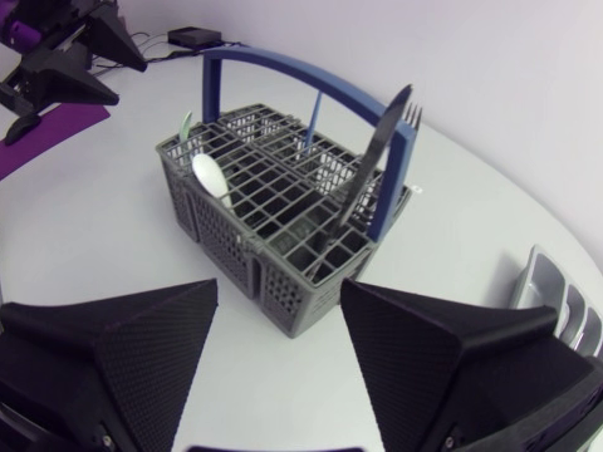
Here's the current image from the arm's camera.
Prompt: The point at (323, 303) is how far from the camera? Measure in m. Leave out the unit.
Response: 0.238

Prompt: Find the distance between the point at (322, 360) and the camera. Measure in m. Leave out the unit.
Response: 0.262

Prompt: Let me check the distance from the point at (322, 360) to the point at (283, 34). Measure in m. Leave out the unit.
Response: 0.889

